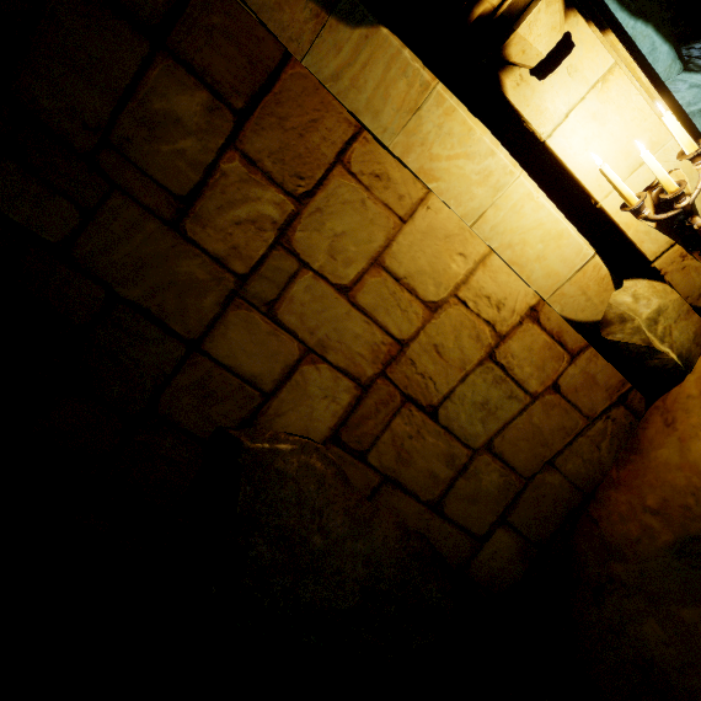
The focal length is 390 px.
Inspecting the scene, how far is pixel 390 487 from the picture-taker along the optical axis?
286 cm

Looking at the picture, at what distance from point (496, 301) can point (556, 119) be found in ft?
3.48

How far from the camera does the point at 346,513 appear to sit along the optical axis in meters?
2.72

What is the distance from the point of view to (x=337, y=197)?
2283mm

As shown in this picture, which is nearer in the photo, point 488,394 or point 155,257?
point 155,257

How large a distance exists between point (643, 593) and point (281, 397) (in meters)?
2.88

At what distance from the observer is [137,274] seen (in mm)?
2260

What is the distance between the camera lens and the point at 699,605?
8.51 feet

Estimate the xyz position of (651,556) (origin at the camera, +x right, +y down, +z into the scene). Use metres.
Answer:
(2.07, 1.42, 2.75)

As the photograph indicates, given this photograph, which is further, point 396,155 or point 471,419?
point 471,419

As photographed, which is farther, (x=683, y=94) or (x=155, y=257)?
(x=683, y=94)

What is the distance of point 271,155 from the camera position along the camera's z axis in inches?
86.0

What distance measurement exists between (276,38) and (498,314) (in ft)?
6.67

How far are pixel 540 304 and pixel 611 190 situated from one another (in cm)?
76

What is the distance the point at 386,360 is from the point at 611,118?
187 centimetres

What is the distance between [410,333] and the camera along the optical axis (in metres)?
2.60

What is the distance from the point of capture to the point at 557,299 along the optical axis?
2589 millimetres

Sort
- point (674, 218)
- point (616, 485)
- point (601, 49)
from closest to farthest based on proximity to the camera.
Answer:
1. point (601, 49)
2. point (674, 218)
3. point (616, 485)

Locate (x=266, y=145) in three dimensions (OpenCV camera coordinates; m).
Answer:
(-0.47, -1.14, 2.17)

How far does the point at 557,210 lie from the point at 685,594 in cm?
266

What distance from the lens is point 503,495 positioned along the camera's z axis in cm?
305

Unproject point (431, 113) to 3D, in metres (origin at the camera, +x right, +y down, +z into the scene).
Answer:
(0.44, -1.31, 2.14)

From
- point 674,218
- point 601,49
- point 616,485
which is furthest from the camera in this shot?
point 616,485
